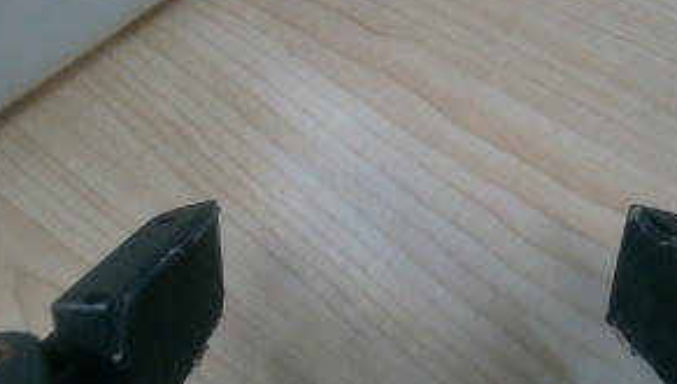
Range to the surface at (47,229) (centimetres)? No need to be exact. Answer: 14 centimetres
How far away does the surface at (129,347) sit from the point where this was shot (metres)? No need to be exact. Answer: 0.07 metres
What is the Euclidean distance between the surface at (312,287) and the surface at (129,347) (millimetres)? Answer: 62 millimetres
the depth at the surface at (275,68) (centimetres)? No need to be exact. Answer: 17 centimetres
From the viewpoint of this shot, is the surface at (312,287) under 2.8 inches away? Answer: nope
